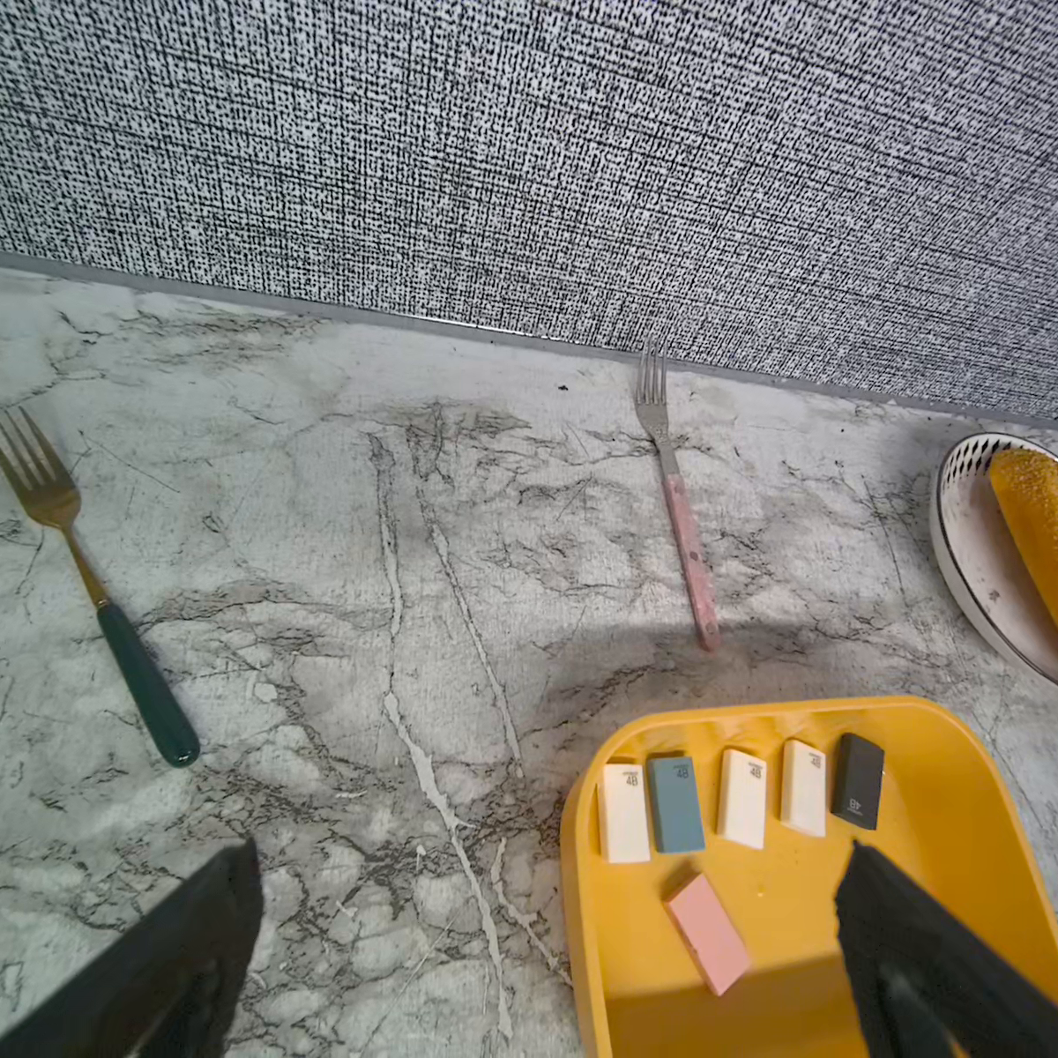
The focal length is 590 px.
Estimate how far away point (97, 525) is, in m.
0.303
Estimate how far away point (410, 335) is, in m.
0.404
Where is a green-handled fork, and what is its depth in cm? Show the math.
Position in the image: (83, 569)
Opposite edges: (2, 412), (196, 757)
Apparent span = sqrt((196 - 2)**2 + (757 - 412)**2) = 396 px
Real span ~ 20.5 cm
Depth = focal length * real span / apparent span = 590 * 20.5 / 396 = 30.5 cm
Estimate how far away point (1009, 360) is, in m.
0.526
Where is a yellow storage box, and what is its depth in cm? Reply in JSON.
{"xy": [579, 871], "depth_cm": 24.2}
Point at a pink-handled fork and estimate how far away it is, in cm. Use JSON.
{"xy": [684, 513], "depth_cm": 39.8}
